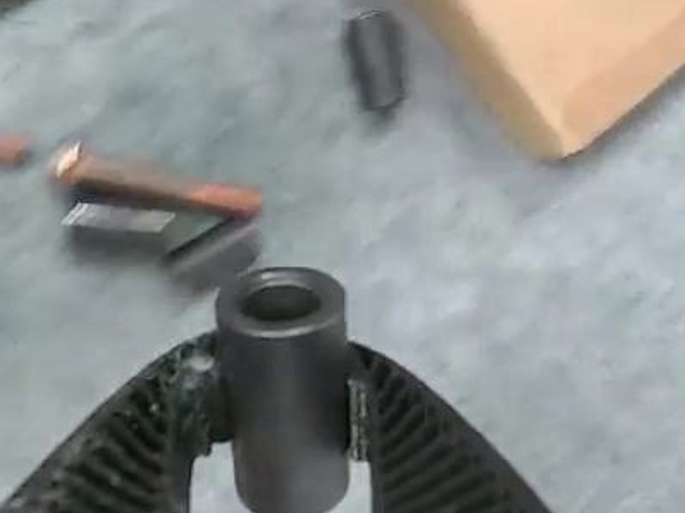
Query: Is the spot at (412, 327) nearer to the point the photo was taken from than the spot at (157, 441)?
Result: No
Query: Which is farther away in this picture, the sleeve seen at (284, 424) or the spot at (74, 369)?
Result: spot at (74, 369)
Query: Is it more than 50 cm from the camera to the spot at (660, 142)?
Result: No
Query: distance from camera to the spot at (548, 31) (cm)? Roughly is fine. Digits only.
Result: 32
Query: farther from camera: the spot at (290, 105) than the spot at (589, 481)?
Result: No
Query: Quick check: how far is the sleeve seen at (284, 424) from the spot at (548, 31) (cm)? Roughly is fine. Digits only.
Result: 25
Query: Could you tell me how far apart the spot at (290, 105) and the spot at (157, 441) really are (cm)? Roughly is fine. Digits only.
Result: 21
